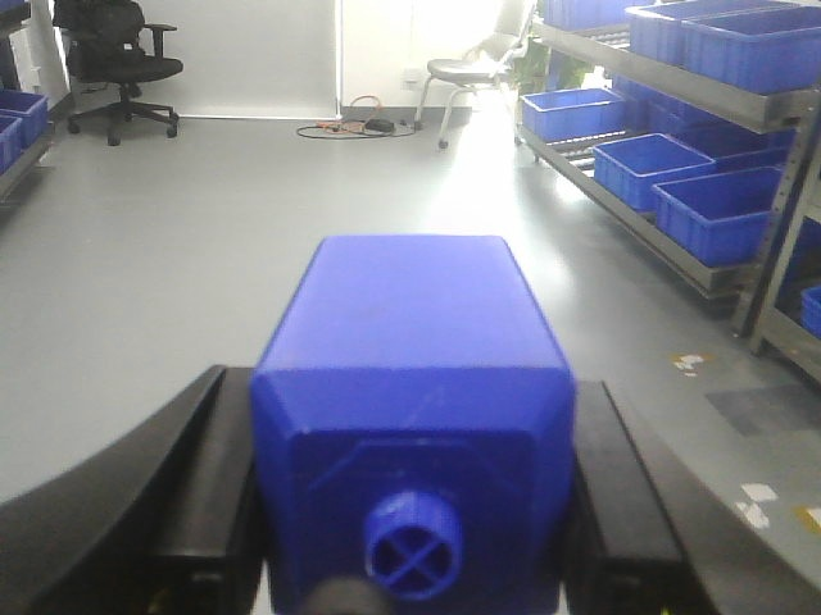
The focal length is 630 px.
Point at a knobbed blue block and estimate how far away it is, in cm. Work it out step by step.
Location: (414, 387)
Opposite edges: (254, 425), (571, 425)
Span in pixels = 571 - 254 = 317 px
True span ≈ 4.1 cm
Distance = focal length * true span / span in pixels = 630 * 4.1 / 317 = 8.1 cm
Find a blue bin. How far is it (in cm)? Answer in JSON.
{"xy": [765, 51], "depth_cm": 176.7}
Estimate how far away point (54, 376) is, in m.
1.724
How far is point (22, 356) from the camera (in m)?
1.795
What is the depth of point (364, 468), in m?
0.078
